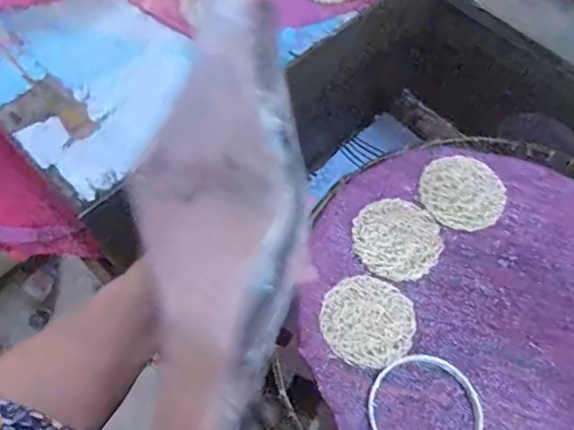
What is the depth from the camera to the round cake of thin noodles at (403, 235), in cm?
47.8
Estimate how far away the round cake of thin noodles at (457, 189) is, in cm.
49.9
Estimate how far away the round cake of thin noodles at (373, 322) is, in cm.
44.3
